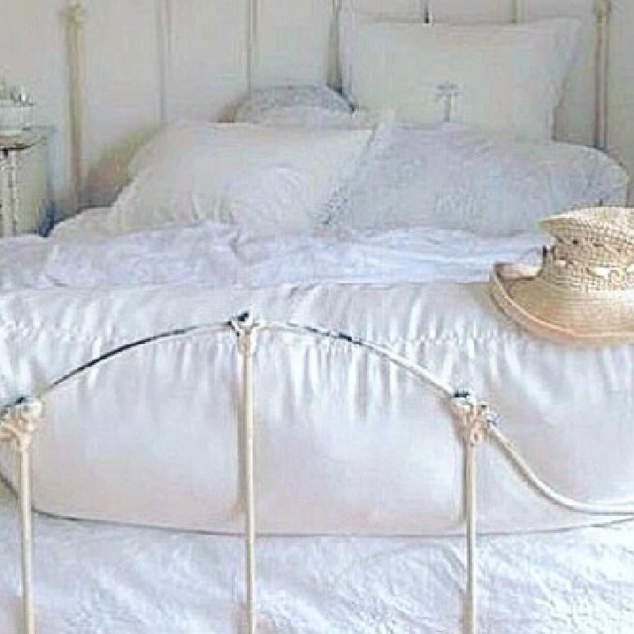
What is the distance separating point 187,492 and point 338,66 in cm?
245

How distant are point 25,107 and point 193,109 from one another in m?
0.42

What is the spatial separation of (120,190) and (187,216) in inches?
27.5

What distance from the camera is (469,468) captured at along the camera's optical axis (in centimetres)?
122

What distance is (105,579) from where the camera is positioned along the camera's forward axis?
1.26 metres

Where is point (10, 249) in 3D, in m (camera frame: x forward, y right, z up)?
(2.76, -0.58, 0.13)

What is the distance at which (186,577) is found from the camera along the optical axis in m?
1.26

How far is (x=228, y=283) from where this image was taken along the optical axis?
7.95 ft

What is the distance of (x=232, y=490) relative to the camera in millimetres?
1243

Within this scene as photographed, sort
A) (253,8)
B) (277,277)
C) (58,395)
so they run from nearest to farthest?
(58,395)
(277,277)
(253,8)

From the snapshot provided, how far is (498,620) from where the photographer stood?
1.24 m

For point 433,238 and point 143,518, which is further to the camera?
point 433,238

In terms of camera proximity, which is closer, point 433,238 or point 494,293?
point 494,293

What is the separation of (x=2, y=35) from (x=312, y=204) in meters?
1.11

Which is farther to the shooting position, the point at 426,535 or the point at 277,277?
the point at 277,277

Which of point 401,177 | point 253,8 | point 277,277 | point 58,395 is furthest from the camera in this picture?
point 253,8

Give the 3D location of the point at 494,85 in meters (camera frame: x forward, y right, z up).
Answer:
(3.35, 0.41, 0.53)

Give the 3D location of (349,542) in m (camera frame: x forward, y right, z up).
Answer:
(1.27, 0.03, -0.20)

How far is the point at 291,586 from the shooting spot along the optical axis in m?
1.25

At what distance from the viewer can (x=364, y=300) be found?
129 cm

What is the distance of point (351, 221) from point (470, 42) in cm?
66

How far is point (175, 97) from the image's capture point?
365cm

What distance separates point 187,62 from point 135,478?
250 centimetres
